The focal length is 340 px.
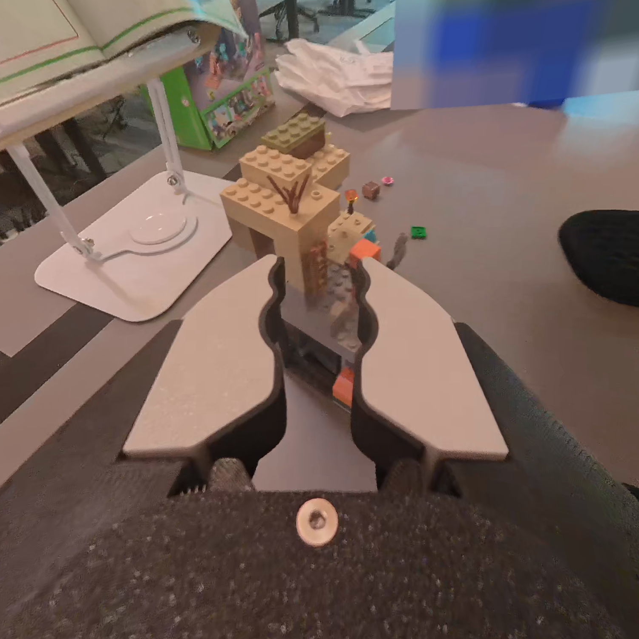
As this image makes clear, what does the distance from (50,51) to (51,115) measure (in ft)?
0.13

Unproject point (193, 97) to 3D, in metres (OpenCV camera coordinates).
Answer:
(-0.165, -0.294, 0.425)

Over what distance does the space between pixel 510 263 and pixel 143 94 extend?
0.58 metres

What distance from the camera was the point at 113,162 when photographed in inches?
67.63

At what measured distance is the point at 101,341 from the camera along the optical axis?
0.31 m

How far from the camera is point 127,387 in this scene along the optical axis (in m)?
0.08

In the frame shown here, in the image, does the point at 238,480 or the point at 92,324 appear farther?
the point at 92,324

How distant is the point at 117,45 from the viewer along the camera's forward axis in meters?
0.24

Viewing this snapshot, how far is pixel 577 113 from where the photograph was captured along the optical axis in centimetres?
53.0

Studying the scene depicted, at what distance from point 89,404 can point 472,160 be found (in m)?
0.53

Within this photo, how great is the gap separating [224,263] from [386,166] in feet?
0.87

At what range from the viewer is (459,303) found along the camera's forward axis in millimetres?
323

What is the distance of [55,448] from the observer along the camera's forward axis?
0.07 meters

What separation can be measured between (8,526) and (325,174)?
16.0cm

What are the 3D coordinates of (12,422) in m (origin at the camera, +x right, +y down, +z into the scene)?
(-0.234, 0.076, 0.275)

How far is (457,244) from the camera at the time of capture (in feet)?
1.20

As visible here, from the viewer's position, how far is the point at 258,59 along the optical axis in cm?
50.8

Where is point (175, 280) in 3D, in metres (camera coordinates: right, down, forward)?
(-0.145, -0.042, 0.346)

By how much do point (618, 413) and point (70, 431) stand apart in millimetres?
335

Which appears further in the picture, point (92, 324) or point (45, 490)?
point (92, 324)
